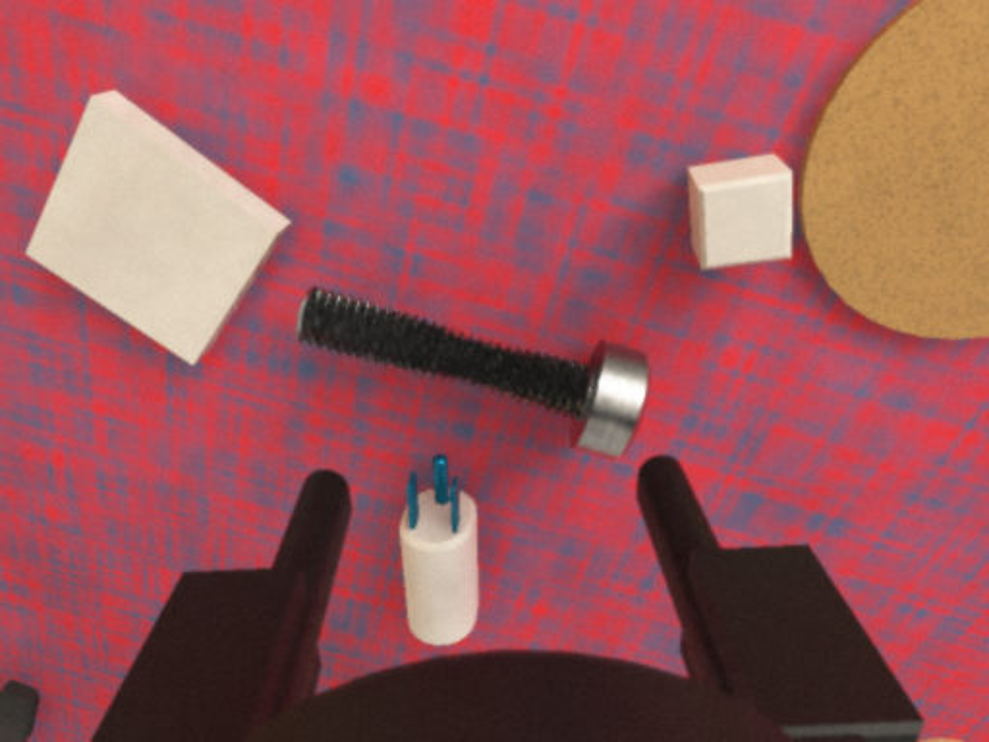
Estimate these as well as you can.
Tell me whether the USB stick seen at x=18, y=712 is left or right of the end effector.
Left, judging by the image.

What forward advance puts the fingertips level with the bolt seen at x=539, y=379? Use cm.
Approximately 3.3 cm.

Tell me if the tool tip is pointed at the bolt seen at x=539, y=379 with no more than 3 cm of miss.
yes

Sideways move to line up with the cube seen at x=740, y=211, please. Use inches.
Close to 2.2 in to the right.

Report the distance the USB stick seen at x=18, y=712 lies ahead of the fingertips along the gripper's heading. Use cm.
Around 9.1 cm to go.

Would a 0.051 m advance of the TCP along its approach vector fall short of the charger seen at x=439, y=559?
no

